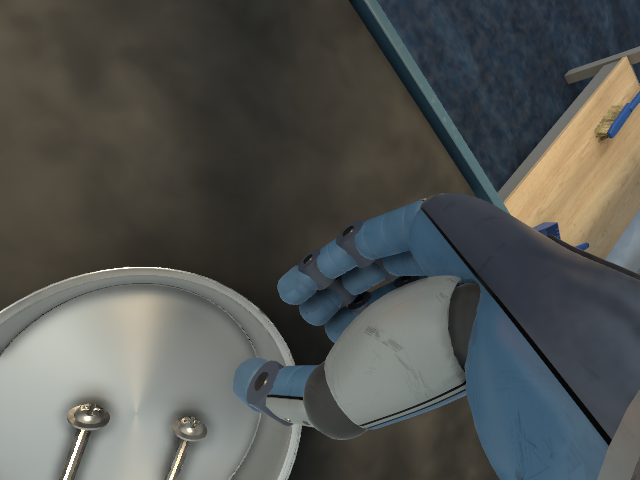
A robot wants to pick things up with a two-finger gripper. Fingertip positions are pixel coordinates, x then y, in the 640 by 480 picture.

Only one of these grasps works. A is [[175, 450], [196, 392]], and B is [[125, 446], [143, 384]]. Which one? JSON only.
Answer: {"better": "A", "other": "misses"}

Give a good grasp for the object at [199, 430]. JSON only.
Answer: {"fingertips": [[179, 451], [197, 392]]}

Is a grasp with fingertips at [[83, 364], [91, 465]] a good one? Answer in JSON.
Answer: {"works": false, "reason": "blocked"}

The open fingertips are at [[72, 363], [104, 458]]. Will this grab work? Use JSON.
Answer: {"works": false, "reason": "blocked"}

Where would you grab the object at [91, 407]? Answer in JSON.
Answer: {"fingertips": [[78, 440], [101, 376]]}

